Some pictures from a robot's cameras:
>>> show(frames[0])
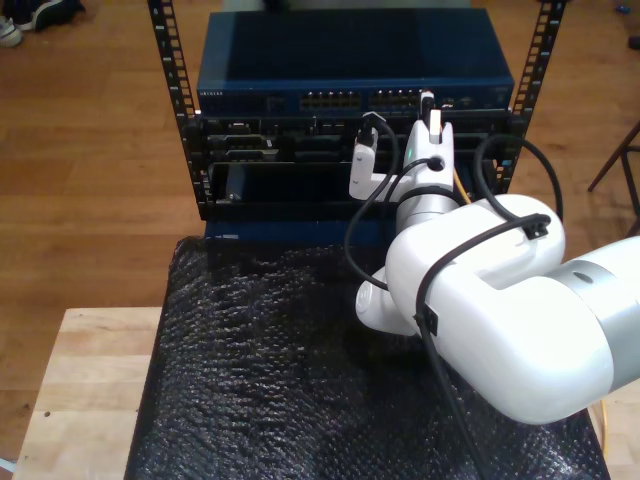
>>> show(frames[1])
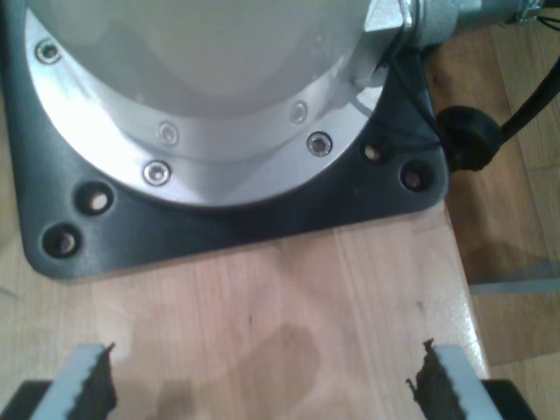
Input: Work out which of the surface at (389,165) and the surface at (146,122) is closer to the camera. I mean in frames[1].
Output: The surface at (146,122)
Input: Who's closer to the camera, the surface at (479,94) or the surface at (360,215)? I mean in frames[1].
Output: The surface at (360,215)
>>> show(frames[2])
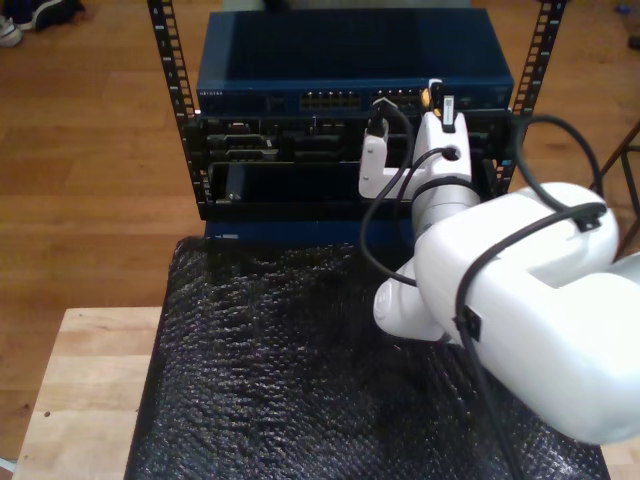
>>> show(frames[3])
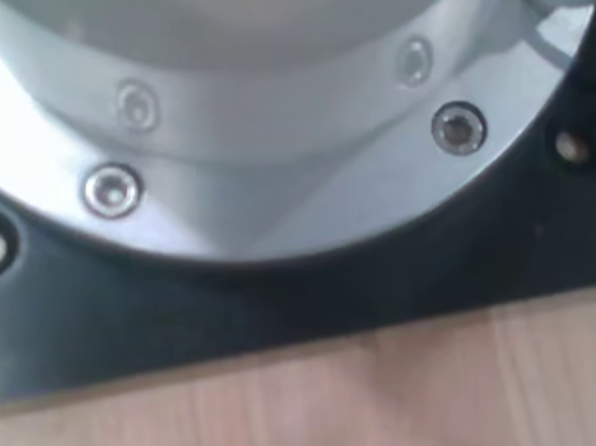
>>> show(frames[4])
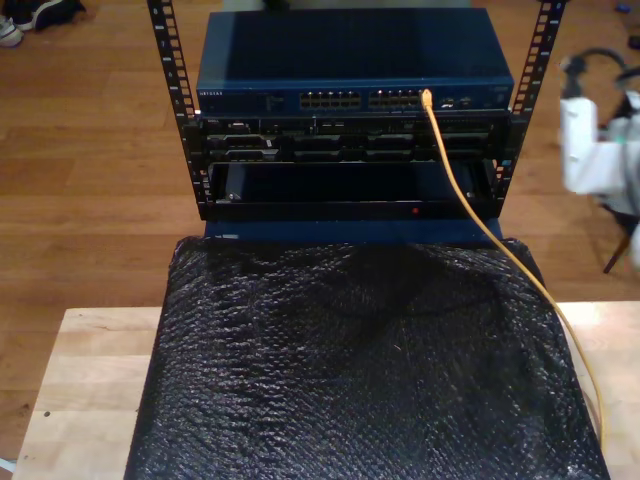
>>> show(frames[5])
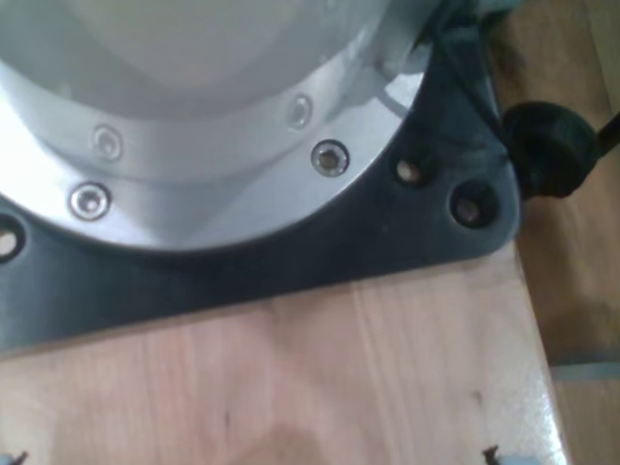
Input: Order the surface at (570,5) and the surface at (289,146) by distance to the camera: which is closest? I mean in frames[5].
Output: The surface at (289,146)
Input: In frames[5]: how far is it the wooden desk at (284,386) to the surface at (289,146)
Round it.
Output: 0.06 meters
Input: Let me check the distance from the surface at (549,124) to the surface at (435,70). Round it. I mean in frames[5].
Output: 0.03 meters
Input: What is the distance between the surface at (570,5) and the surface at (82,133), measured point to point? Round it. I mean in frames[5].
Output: 0.98 meters
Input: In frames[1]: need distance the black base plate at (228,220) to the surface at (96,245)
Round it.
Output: 0.04 meters
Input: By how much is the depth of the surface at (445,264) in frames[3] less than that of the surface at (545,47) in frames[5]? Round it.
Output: 0.83 meters
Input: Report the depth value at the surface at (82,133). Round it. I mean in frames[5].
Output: 0.15 meters
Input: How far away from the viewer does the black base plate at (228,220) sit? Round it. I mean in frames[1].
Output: 0.18 meters
